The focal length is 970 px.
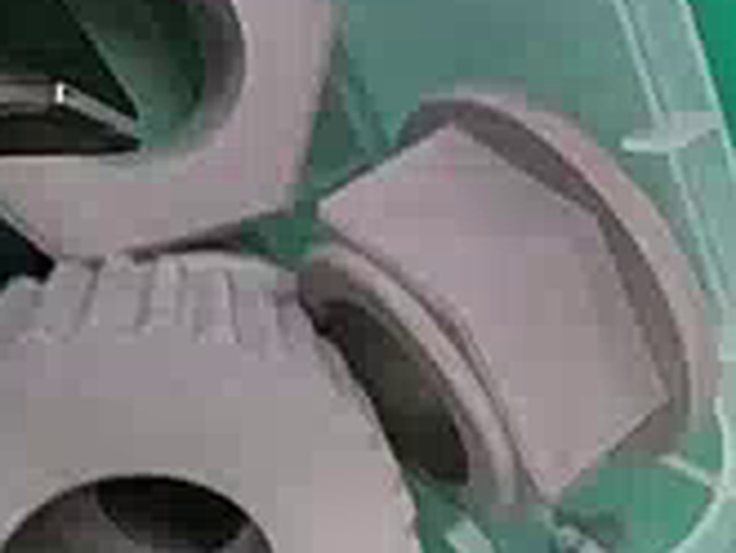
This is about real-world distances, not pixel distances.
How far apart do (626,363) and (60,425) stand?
0.348 feet

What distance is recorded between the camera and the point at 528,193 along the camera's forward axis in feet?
0.634

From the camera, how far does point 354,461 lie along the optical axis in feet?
0.600

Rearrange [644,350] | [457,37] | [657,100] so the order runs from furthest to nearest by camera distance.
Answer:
[457,37] > [644,350] > [657,100]

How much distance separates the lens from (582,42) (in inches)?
7.18

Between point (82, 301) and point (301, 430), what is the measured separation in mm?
49

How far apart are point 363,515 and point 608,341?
0.194 feet

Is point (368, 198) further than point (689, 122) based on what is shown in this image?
Yes

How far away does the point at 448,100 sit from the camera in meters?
0.205

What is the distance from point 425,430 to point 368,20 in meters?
0.117

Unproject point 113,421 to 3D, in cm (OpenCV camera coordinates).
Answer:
(-4.3, 2.6, 17.5)

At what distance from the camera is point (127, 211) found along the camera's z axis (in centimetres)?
22.6

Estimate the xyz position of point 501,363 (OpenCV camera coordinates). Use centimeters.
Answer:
(2.5, 1.6, 17.9)

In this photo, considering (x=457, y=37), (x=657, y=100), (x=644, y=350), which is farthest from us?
(x=457, y=37)

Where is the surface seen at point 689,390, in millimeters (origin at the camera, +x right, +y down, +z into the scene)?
(66, 23, 190)

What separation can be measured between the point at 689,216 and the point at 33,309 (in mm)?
123

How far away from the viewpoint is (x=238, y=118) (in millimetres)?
232

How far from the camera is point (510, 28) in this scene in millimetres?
203

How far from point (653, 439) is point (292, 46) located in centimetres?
12.2

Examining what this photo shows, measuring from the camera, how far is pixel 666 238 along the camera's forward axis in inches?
7.17

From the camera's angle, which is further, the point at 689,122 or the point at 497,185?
the point at 497,185

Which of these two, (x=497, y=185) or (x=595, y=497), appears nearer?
(x=497, y=185)

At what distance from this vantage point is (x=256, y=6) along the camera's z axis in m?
0.230
